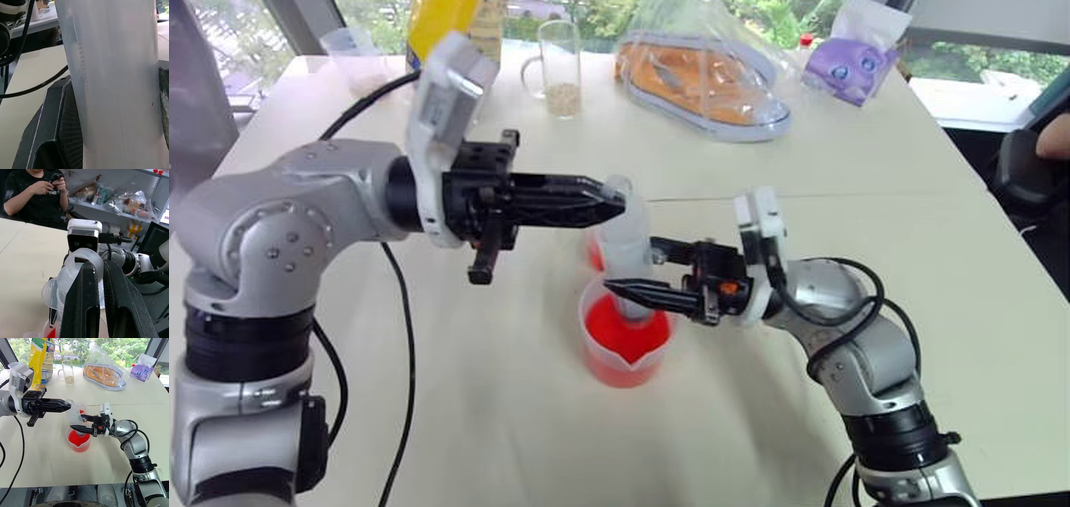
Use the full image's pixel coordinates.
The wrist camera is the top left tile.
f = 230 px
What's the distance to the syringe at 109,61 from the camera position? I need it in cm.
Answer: 7.4 cm
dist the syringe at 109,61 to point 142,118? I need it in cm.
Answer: 2.4 cm
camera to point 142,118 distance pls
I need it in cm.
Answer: 8.1 cm
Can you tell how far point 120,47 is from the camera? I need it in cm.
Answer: 7.3 cm
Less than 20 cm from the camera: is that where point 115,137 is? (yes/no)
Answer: yes
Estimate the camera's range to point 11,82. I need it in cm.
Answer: 52.5 cm
